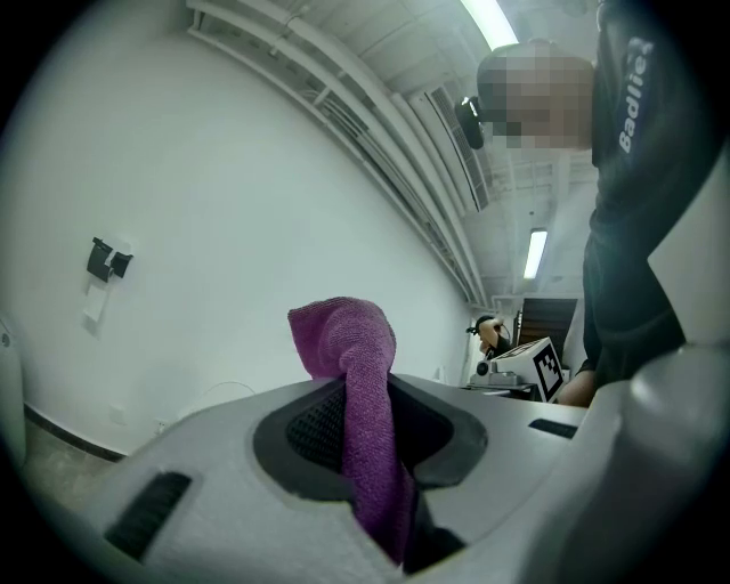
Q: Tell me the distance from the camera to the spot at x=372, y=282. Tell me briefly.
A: I'd say 56.4 inches.
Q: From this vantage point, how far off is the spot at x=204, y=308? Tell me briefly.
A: It's roughly 24.8 inches from the lens.
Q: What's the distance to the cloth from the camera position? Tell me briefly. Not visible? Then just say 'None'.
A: Looks like 3.4 inches.
